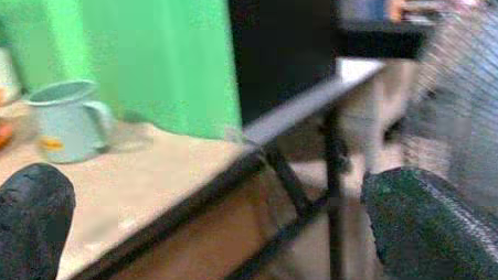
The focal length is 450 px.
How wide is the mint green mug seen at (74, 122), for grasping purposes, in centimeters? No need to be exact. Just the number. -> 8
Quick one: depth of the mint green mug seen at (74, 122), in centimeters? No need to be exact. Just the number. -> 51
